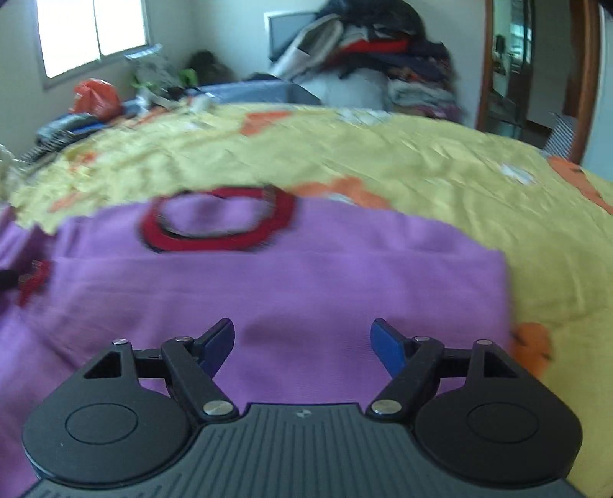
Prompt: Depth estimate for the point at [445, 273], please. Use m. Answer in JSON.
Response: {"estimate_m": 0.186}

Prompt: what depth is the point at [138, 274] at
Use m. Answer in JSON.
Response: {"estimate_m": 0.214}

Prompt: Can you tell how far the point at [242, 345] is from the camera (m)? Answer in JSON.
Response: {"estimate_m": 0.163}

